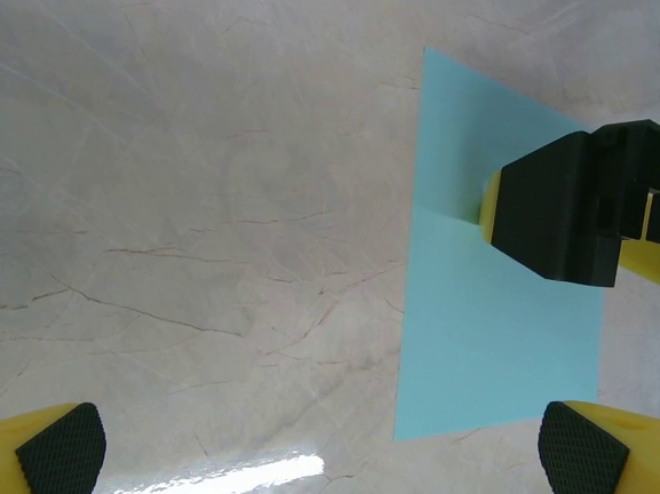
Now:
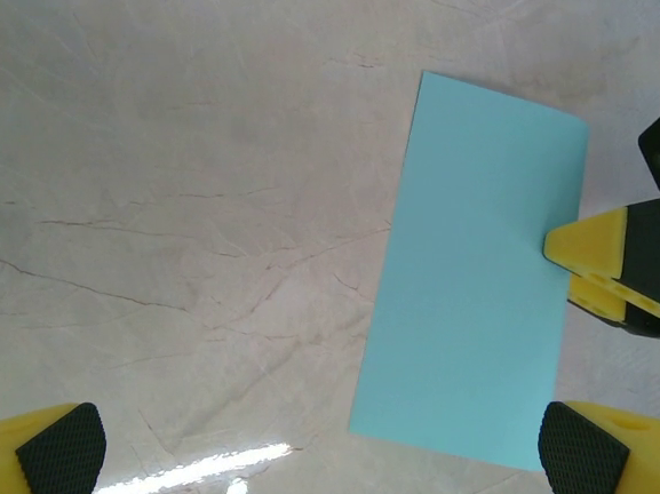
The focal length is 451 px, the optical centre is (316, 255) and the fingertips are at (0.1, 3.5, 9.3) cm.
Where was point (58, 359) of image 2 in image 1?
[121, 385]
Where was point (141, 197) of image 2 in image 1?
[200, 224]
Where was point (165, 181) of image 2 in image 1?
[223, 208]
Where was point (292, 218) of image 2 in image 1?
[344, 243]
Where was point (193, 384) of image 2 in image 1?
[248, 410]
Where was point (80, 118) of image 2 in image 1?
[145, 149]
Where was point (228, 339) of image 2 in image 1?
[281, 364]
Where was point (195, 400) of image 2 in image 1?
[248, 426]
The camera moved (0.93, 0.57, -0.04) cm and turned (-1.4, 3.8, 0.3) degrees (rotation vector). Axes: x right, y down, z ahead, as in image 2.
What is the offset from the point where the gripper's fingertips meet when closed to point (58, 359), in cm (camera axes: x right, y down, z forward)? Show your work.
Match in image 1: (121, 385)
Lens distortion: small
Without the rotation = (121, 385) rotated by (1.4, -3.8, -0.3) degrees = (87, 378)
Shift in x = 87 - 58 = 29 px
Pixels from centre = 87 - 316 = -229 px
Depth = (focal length × move right - pixels from centre × move ahead) / shift = (451 × 0.93 - (-229) × (-0.04)) / 29 = (419.43 - 9.16) / 29 = 410.27 / 29 = 14.1 cm
Right of the camera = (x - centre x) × depth / focal length = (58 - 316) × 14.1 / 451 = -8.1 cm
Down from the camera = (y - centre y) × depth / focal length = (359 - 255) × 14.1 / 451 = 3.3 cm
From the fingertips = (right, down, depth) - fingertips = (-8.1, 3.3, 14.1) - (0.1, 3.5, 9.3) = (-8.2, -0.2, 4.8) cm
Between the fingers? no
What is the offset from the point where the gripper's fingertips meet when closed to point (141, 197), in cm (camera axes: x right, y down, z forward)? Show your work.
Match in image 1: (200, 224)
Lens distortion: small
Without the rotation = (200, 224) rotated by (1.4, -3.8, -0.3) degrees = (167, 213)
Shift in x = 167 - 141 = 26 px
Pixels from centre = 167 - 316 = -149 px
Depth = (focal length × move right - pixels from centre × move ahead) / shift = (451 × 0.93 - (-149) × (-0.04)) / 26 = (419.43 - 5.96) / 26 = 413.47 / 26 = 15.9 cm
Right of the camera = (x - centre x) × depth / focal length = (141 - 316) × 15.9 / 451 = -6.2 cm
Down from the camera = (y - centre y) × depth / focal length = (197 - 255) × 15.9 / 451 = -2.0 cm
From the fingertips = (right, down, depth) - fingertips = (-6.2, -2.0, 15.9) - (0.1, 3.5, 9.3) = (-6.3, -5.5, 6.6) cm
Between the fingers? no
